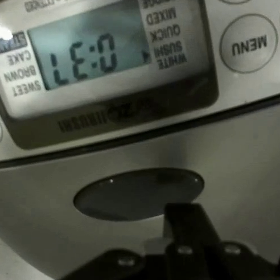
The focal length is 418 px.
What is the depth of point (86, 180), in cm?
18.5
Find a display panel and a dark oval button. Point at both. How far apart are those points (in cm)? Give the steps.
Display panel: at (92, 45), depth ≈ 15.6 cm
Dark oval button: at (139, 193), depth ≈ 18.9 cm
Offset in the image plane ≈ 5.9 cm
Depth offset = 18.9 - 15.6 = 3.3 cm
Total distance = √(offset in the image plane² + depth offset²) = √(5.9² + 3.3²) = 6.8 cm
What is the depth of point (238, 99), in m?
0.16
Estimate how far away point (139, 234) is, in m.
0.21
